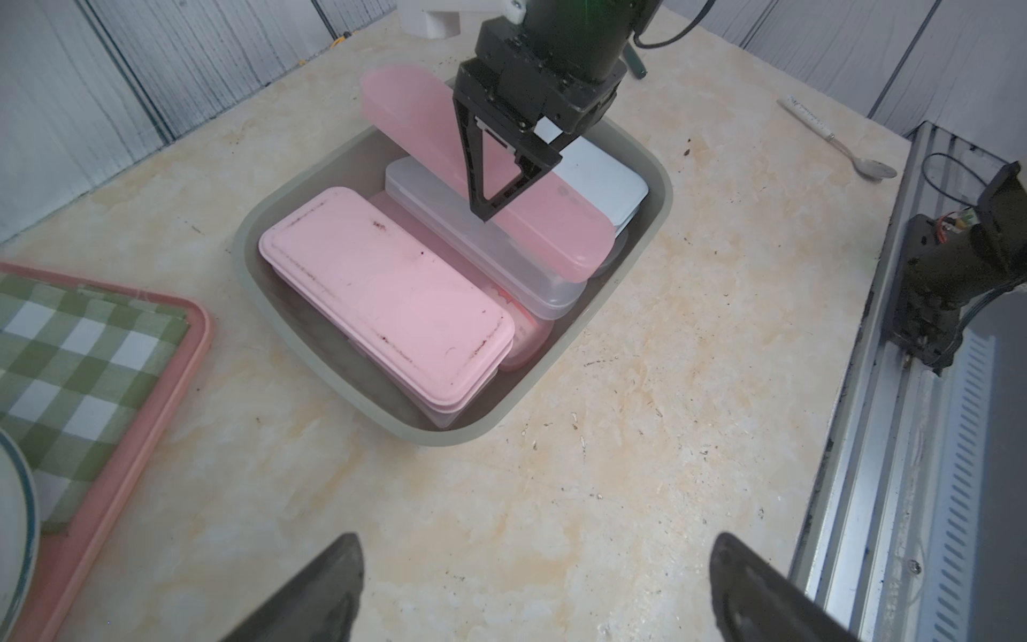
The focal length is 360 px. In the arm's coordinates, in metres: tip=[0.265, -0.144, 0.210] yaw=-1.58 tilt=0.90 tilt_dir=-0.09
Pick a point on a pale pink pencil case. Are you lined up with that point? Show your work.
Pale pink pencil case: at (419, 319)
Going straight down, the gripper lands at: (497, 522)
Offset right in the picture ~ -0.064 m
Offset up in the picture ~ 0.129 m
Picture right, in the arm's axes = (cos(yaw), sin(yaw)) = (cos(-1.58), sin(-1.58)) = (-0.009, -1.000)
Picture up, in the arm's axes = (-sin(yaw), cos(yaw)) = (1.000, -0.009)
Move = offset right * picture right + offset up * picture up = -0.064 * (-0.009, -1.000) + 0.129 * (1.000, -0.009) = (0.130, 0.063) m
Target = tip + move = (0.265, -0.144) + (0.130, 0.063) = (0.395, -0.081) m
Length of the move = sqrt(0.130**2 + 0.063**2) = 0.144 m
Lined up (within 0.02 m)? 0.144 >= 0.02, so no
